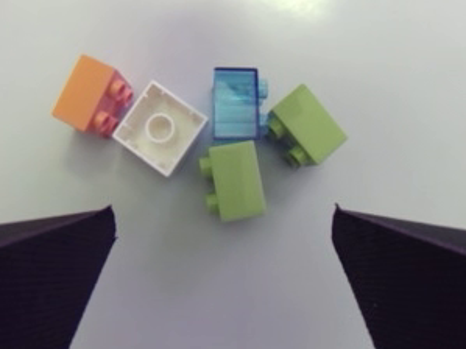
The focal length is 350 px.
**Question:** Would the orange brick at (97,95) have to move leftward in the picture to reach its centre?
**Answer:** no

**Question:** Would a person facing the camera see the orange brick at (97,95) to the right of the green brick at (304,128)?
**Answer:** yes

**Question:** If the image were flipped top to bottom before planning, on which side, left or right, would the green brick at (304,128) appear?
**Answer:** right

